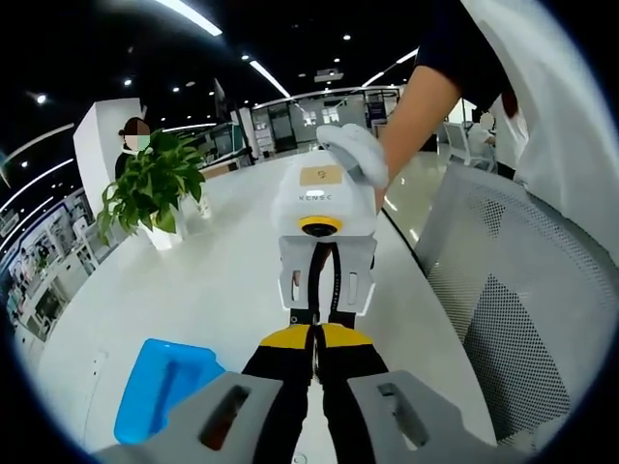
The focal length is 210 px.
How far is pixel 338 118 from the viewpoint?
16.825 ft

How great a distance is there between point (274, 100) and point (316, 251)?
5.989 m

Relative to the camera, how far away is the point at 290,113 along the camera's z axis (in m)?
4.991

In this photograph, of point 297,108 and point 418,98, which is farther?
point 297,108

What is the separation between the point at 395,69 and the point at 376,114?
1.595 metres

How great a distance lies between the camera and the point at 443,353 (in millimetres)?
157

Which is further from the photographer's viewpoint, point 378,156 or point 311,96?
point 311,96

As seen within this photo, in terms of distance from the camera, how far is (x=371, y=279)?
15.9cm

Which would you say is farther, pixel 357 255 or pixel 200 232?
pixel 200 232

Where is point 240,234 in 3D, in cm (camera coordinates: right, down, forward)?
(-18.5, 0.4, 49.8)

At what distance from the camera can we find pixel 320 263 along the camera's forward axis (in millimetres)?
177

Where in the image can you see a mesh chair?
(503,318)

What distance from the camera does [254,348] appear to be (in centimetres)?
21.5

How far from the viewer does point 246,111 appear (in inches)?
188.23

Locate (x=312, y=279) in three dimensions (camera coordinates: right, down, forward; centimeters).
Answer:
(0.0, 4.0, 17.0)

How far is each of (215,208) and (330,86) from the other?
568.4cm

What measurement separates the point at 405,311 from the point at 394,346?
52 mm

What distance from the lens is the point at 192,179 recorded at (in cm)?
47.1
